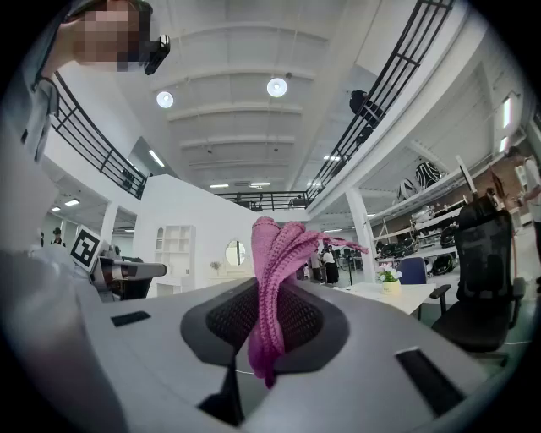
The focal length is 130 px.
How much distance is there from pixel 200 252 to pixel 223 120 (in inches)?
205.39

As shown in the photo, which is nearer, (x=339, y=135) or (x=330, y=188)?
(x=330, y=188)

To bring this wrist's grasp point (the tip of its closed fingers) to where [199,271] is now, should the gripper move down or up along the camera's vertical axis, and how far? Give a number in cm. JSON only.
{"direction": "down", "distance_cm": 124.1}

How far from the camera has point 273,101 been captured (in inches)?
159.23

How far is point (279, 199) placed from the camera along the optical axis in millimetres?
5829

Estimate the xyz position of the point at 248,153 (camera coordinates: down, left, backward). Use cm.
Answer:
(-326.3, 106.5, -634.7)

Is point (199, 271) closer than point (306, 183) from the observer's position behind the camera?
Yes

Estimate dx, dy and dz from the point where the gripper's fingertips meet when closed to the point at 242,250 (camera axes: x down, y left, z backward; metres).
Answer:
(0.785, 0.622, -2.789)

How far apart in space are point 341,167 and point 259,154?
461.3cm

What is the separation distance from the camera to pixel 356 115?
206.9 centimetres

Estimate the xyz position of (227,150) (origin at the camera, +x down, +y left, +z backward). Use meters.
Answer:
(-3.312, 2.102, -5.945)

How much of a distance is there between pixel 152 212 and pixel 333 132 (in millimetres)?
7897

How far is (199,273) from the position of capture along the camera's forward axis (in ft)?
8.442

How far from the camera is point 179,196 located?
10.120 ft

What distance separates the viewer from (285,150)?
6385 mm

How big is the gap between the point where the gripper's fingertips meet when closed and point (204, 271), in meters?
3.153

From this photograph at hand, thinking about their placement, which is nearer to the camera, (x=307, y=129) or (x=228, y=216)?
(x=228, y=216)

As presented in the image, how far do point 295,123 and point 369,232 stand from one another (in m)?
5.363

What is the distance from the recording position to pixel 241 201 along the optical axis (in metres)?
5.210

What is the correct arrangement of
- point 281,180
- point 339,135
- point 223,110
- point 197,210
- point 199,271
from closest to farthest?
point 199,271 < point 197,210 < point 223,110 < point 339,135 < point 281,180

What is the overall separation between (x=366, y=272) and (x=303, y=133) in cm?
550.2

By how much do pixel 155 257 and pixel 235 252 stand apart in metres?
2.044

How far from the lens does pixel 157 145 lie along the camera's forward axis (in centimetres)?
397.9

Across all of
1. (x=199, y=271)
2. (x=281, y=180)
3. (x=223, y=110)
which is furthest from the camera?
(x=281, y=180)

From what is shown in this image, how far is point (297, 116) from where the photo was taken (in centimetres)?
466.6

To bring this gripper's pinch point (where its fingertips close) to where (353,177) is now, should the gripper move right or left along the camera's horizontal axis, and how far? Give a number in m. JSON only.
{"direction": "right", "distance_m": 1.842}

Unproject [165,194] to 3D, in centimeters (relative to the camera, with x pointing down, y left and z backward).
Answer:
(-57.1, 295.3, -303.1)
